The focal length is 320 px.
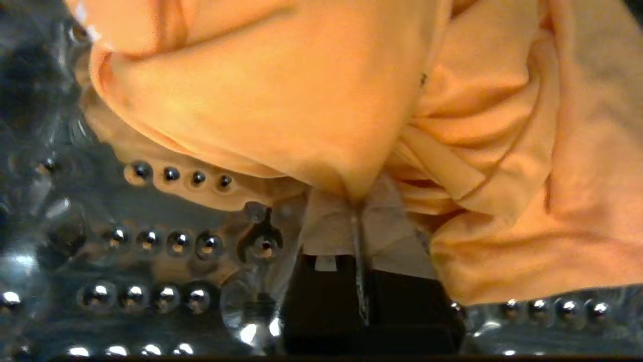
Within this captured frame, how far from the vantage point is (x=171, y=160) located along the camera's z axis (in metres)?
0.192
